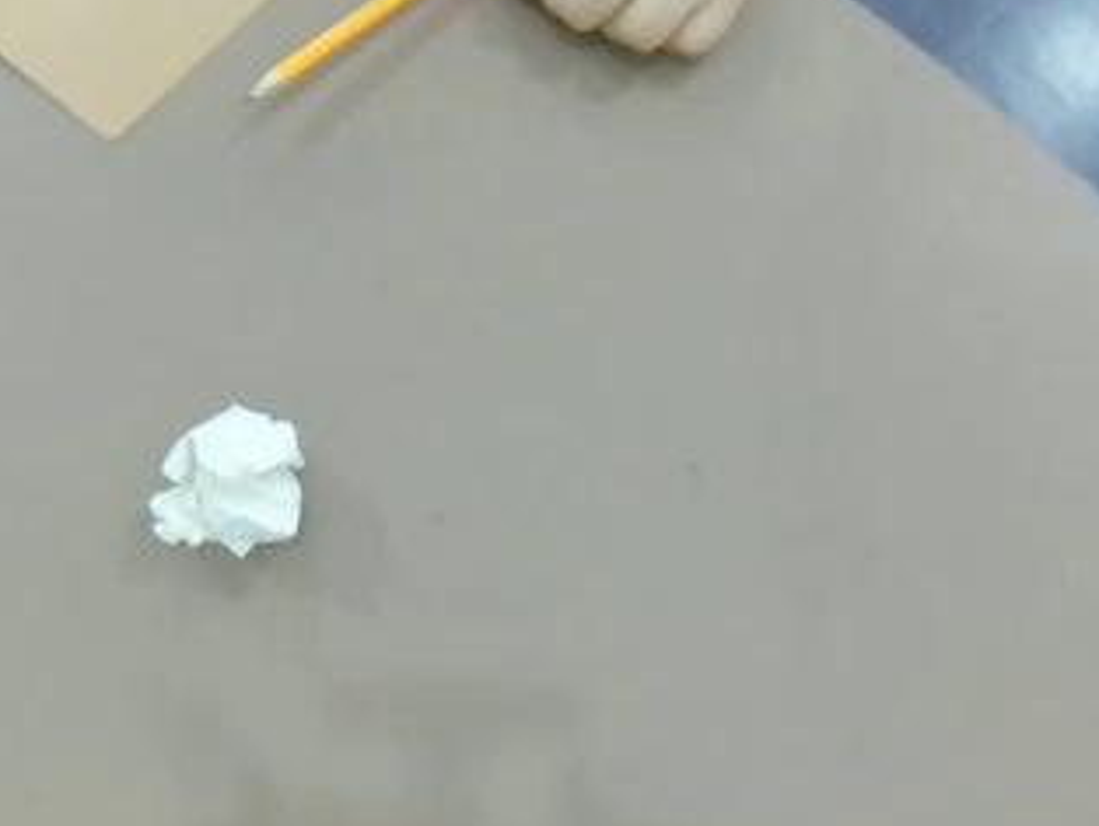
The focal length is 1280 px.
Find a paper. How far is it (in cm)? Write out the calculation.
Position in the image: (236, 488)
Opposite edges: (224, 543), (231, 407)
Apparent size = sqrt((231 - 224)^2 + (543 - 407)^2) = 136 px
Physical size: about 4.4 cm
Depth = focal length * physical size / apparent size = 1280 * 4.4 / 136 = 41.4 cm
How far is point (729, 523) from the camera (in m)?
0.424
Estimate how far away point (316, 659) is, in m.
0.418
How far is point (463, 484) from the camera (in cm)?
43.0
